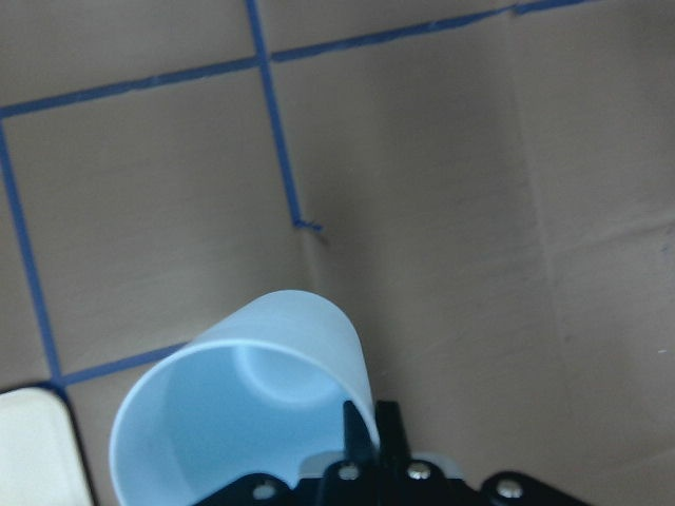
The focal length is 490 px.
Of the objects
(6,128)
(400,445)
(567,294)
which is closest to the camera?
(400,445)

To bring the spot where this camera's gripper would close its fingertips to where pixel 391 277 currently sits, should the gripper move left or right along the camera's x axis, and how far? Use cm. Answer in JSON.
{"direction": "right", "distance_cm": 3.8}

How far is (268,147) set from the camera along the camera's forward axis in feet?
1.50

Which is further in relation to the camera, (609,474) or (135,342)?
(609,474)

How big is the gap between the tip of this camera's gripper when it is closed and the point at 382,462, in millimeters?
34

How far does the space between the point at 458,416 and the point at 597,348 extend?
16.4 cm

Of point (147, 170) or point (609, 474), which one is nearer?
point (147, 170)

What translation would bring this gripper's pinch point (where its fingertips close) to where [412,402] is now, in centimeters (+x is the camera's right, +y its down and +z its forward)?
(5.9, 8.8, 32.2)

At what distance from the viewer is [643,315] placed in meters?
0.52

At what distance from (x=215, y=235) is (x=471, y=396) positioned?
29.7 cm

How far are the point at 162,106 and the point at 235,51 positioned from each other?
0.09m

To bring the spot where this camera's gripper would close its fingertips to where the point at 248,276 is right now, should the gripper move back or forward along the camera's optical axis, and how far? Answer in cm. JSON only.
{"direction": "forward", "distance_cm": 29.8}

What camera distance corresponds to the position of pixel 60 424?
43.5 cm

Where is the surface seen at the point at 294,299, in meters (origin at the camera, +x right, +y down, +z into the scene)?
(-0.019, 0.019, 0.207)

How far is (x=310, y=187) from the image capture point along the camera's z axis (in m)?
0.46

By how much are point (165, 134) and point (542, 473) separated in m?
0.50

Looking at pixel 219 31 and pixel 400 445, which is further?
pixel 219 31

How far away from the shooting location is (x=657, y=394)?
0.52 meters

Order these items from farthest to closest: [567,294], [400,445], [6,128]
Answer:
1. [567,294]
2. [6,128]
3. [400,445]

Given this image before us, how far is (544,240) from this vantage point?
0.50 meters

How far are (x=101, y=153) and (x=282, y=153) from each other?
0.16m

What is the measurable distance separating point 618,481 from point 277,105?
0.52 m

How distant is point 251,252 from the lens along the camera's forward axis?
1.504 ft

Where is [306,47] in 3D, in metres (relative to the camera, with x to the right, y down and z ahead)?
(-0.032, -0.195, 0.461)

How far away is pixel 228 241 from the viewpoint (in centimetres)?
45.5

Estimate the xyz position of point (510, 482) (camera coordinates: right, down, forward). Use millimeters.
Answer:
(37, 49, 106)

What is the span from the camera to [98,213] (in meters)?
0.44
